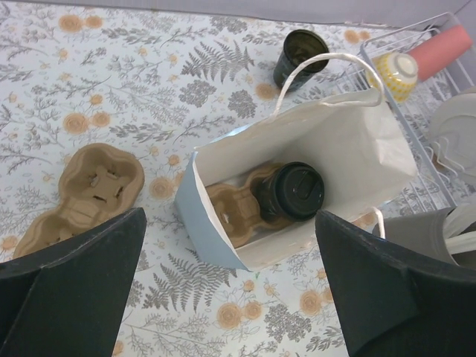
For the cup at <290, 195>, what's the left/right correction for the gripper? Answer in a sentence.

The side offset from the fingertips to the cup at <290, 195> works out to 82mm to the right.

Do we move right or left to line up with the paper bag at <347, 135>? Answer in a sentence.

Relative to the end effector, the paper bag falls on the right.

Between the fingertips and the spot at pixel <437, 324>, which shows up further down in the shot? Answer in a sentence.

The spot at pixel <437, 324> is further down in the shot.

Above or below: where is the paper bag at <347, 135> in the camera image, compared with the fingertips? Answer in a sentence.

The paper bag at <347, 135> appears above the fingertips in the camera image.

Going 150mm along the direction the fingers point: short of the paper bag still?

yes

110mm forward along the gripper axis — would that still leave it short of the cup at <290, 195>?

yes

